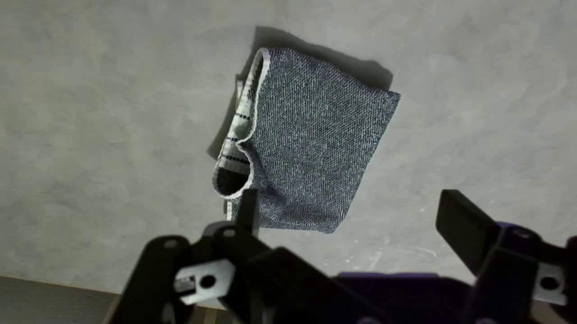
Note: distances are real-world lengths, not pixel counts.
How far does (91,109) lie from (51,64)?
0.067 meters

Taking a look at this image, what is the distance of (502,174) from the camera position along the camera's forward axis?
555 millimetres

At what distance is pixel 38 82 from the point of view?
0.423 metres

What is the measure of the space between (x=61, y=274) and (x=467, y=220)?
71.0 centimetres

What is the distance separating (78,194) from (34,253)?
17.2cm

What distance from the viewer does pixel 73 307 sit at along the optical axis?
644 millimetres

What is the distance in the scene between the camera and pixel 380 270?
66.6 centimetres

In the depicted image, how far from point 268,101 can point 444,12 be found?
0.796 feet

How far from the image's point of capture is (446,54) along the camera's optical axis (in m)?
0.436

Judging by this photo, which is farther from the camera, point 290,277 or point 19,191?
point 19,191

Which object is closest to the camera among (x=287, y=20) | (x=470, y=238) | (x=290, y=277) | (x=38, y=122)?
(x=290, y=277)

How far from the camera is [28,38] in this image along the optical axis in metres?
0.395

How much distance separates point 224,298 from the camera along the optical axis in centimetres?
11.5

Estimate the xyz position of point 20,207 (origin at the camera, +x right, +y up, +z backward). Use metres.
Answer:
(-0.425, -0.068, -0.525)

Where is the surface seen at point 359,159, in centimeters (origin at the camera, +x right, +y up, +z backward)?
(10.0, 0.6, -46.4)

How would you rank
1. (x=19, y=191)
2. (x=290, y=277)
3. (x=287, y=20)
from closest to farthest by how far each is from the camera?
(x=290, y=277) → (x=287, y=20) → (x=19, y=191)

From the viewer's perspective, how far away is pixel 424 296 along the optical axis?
0.087m

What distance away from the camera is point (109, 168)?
496 millimetres

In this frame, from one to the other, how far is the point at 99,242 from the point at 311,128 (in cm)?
42.4

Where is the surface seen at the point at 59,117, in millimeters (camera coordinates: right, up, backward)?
(-311, 63, -449)

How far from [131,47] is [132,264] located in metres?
0.399

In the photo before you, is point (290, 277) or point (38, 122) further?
point (38, 122)
